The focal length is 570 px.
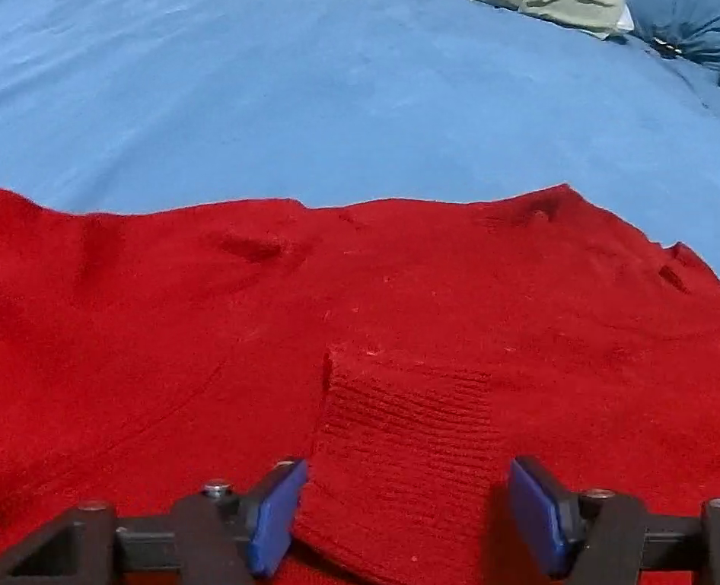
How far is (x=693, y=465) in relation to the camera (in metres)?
0.154

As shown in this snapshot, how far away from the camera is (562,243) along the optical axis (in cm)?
26.5

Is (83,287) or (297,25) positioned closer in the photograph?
(83,287)

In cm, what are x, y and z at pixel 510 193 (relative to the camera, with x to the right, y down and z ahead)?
(8.4, -5.7, 31.1)

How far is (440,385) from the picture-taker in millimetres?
163

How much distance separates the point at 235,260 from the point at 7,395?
0.321 feet

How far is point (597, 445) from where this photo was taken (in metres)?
0.155

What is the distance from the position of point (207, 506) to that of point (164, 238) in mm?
138

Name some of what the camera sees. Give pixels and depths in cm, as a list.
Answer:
- blue bedsheet [267, 81]: 36.8 cm

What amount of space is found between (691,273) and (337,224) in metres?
0.193

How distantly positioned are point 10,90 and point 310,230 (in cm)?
23.7

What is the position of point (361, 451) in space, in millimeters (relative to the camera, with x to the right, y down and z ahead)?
(0, 43, 149)

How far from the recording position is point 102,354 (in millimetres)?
163

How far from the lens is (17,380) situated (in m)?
0.148

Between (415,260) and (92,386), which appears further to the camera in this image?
(415,260)

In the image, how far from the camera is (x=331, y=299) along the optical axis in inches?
7.75

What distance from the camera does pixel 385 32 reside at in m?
0.542

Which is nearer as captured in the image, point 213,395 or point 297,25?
point 213,395
